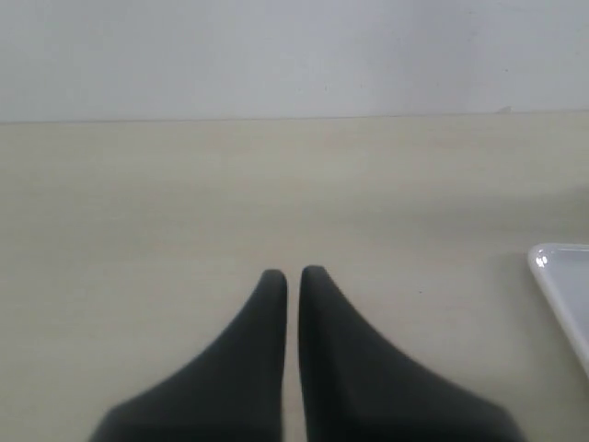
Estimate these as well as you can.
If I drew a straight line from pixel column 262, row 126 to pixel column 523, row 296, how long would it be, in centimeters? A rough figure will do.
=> 41cm
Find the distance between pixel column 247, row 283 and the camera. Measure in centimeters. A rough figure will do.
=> 39cm
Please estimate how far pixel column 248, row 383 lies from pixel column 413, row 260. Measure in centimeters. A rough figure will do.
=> 37cm
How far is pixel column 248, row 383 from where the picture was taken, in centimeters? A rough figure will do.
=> 6cm
